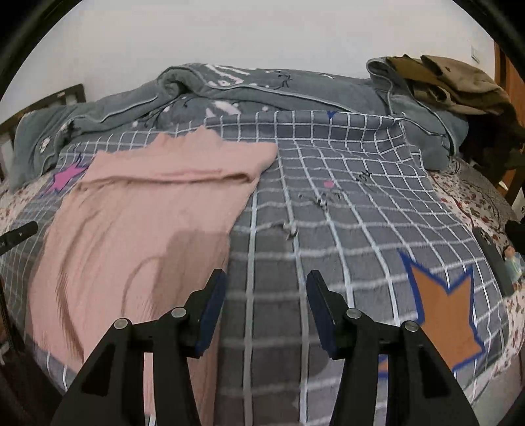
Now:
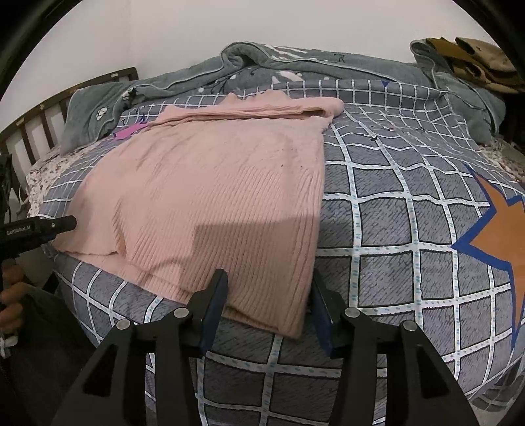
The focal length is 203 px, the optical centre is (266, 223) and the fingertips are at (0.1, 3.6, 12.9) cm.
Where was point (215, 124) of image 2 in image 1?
[136, 192]
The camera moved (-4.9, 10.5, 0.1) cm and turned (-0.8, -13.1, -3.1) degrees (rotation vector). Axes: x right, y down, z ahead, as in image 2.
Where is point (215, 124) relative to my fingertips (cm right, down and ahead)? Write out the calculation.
Same point in image 1: (136, 192)
Lens distortion: too large to triangulate
Estimated depth ≈ 28.1 cm
Right of the camera ≈ -7.8 cm
Down from the camera ≈ -15.4 cm
From the fingertips = (right, down, depth) - fingertips = (-7.8, -15.4, 28.1) - (0.1, 3.6, 12.9) = (-7.9, -19.0, 15.2) cm
Between the fingers? no
